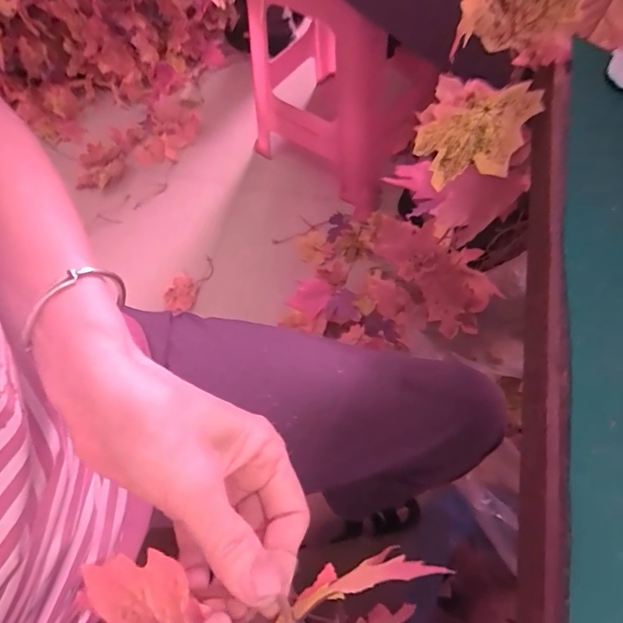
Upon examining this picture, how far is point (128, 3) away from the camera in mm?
1183

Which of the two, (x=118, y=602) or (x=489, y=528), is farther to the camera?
(x=489, y=528)

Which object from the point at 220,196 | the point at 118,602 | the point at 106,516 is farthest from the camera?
the point at 220,196

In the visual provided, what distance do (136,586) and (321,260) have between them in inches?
35.06

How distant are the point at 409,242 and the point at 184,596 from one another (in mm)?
438

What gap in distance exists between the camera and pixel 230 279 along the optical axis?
3.531 ft

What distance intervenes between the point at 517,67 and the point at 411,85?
36.31 inches

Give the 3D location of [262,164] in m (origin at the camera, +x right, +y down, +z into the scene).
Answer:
(-0.132, -0.399, 1.204)

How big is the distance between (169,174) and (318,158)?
1.321 feet

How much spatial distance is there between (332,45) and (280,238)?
557mm

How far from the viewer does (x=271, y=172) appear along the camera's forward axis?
1198mm

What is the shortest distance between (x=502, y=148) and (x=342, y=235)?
2.569ft

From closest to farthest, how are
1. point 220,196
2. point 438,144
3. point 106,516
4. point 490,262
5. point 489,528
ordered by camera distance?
point 106,516
point 438,144
point 489,528
point 490,262
point 220,196

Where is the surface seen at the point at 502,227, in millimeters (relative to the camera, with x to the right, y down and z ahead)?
(235, -103, 546)

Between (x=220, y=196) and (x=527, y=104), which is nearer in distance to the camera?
(x=527, y=104)

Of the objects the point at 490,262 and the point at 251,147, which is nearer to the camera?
the point at 490,262

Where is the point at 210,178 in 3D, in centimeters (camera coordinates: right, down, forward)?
(-26.8, -35.2, 117.9)

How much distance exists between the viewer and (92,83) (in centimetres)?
132.0

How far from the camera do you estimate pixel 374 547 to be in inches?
29.06

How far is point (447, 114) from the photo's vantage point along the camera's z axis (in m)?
0.364

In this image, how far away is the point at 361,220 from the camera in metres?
1.126

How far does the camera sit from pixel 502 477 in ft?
1.975

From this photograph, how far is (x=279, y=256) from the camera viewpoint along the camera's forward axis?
3.529 feet
